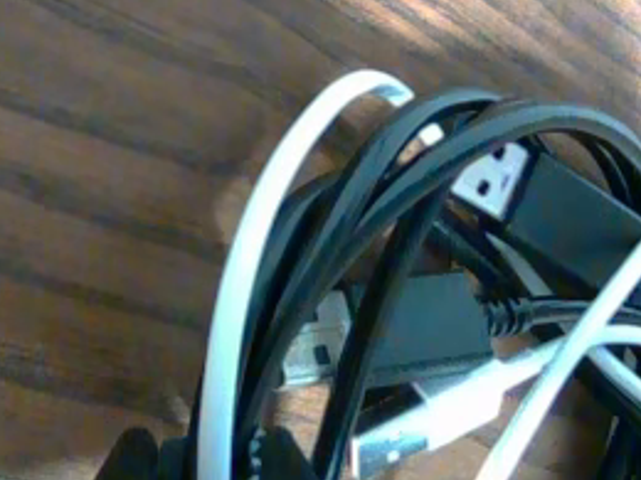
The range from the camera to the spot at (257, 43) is 105mm.
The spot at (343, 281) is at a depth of 119mm.
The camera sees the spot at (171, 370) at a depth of 107mm.
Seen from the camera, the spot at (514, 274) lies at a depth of 138mm.
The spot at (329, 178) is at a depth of 110mm.
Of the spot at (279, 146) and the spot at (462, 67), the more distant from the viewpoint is the spot at (462, 67).
